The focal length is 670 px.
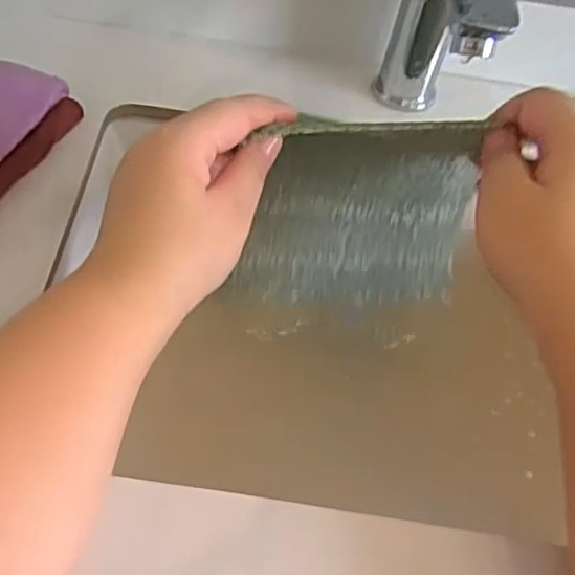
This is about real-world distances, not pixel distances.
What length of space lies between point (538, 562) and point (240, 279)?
0.892 feet

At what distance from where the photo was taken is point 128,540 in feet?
0.974

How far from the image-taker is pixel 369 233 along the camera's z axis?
52.4 cm

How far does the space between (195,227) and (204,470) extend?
20.5cm

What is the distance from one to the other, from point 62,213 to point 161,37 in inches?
8.72

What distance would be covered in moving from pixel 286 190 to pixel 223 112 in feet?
0.407

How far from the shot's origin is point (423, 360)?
0.503 m

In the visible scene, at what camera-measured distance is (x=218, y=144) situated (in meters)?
0.372

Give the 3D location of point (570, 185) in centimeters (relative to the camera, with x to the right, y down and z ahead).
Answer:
(13.3, -4.3, 36.0)

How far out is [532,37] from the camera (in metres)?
0.629

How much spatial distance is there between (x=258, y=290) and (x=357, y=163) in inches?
4.28

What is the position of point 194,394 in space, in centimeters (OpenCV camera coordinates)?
(-7.1, 8.1, 48.1)

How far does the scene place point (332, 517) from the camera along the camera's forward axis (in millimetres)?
331

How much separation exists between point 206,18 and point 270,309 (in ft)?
0.841

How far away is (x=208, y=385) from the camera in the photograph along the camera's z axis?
0.484m

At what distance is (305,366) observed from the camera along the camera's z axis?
49.7 cm

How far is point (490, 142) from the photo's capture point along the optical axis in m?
0.416

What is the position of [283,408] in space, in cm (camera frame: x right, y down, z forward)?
(-0.6, 9.4, 49.3)
